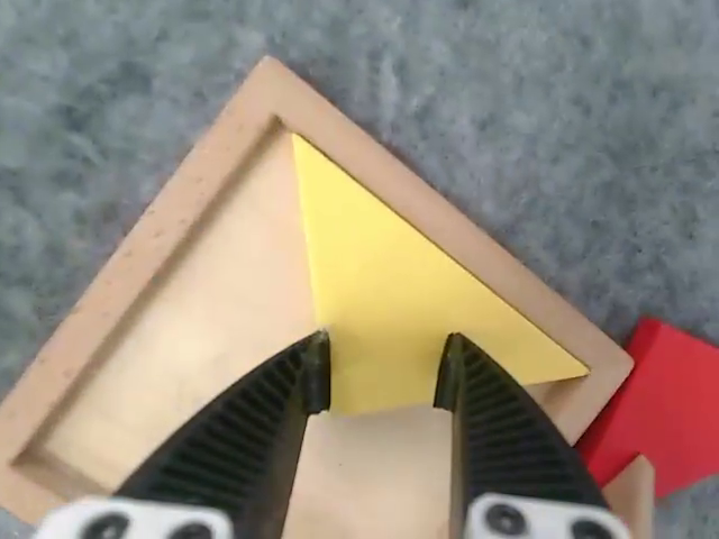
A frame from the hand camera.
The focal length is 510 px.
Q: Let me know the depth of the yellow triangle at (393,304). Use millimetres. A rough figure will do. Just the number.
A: 126
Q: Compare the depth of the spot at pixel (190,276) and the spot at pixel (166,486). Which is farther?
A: spot at pixel (190,276)
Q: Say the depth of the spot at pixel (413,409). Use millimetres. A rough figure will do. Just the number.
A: 137
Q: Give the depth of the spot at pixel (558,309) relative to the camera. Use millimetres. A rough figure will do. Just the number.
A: 131
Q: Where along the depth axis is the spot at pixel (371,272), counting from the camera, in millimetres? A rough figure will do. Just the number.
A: 126
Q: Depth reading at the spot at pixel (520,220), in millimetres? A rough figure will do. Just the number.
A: 135
